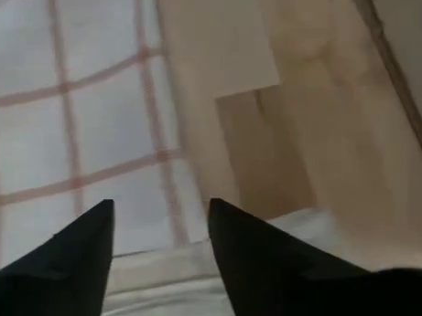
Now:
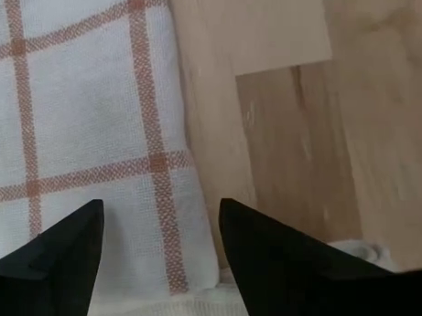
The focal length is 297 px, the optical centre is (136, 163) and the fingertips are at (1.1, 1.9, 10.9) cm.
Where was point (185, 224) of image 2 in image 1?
[183, 198]
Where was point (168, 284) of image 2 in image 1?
[173, 238]
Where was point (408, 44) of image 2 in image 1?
[333, 70]
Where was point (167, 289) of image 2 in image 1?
[172, 241]
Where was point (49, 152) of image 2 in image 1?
[88, 156]
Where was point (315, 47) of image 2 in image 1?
[267, 76]
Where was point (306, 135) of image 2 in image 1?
[268, 136]
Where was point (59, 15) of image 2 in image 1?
[92, 65]
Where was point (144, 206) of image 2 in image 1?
[154, 188]
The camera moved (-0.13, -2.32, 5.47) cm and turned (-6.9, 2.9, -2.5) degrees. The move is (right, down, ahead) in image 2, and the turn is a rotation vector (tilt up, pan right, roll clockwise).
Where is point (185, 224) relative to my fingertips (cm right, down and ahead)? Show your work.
In image 1: (183, 198)
Lens distortion: small
With the camera's turn undone = (183, 198) rotated by (6.9, -2.9, 2.5) degrees = (167, 164)
Parallax in y = 164 − 224 = -60 px
Pixels from centre = 164 − 163 = 1 px
Depth = (focal length × move down − pixels from centre × move ahead) ÷ parallax = (297 × (-2.32) − 1 × 5.47) ÷ (-60) = (-689.04 − 5.47) ÷ (-60) = -694.51 ÷ (-60) = 11.6 cm
Right of the camera = (x − centre x) × depth ÷ focal length = (185 − 136) × 11.6 ÷ 297 = 1.9 cm
Down from the camera = (y − centre y) × depth ÷ focal length = (224 − 163) × 11.6 ÷ 297 = 2.4 cm
Offset = (right, down, depth) − fingertips = (1.9, 2.4, 11.6) − (1.1, 1.9, 10.9) = (0.8, 0.5, 0.7) cm
Would the fingertips close on that exact spot? yes
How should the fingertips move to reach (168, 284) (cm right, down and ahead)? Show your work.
In image 1: (173, 238)
Lens distortion: small
With the camera's turn undone = (173, 238) rotated by (6.9, -2.9, 2.5) degrees = (155, 202)
Parallax in y = 202 − 284 = -82 px
Pixels from centre = 202 − 163 = 39 px
Depth = (focal length × move down − pixels from centre × move ahead) ÷ parallax = (297 × (-2.32) − 39 × 5.47) ÷ (-82) = (-689.04 − 213.33) ÷ (-82) = -902.37 ÷ (-82) = 11.0 cm
Right of the camera = (x − centre x) × depth ÷ focal length = (168 − 136) × 11.0 ÷ 297 = 1.2 cm
Down from the camera = (y − centre y) × depth ÷ focal length = (284 − 163) × 11.0 ÷ 297 = 4.5 cm
Offset = (right, down, depth) − fingertips = (1.2, 4.5, 11.0) − (1.1, 1.9, 10.9) = (0.1, 2.6, 0.1) cm
Would the fingertips close on that exact spot? no
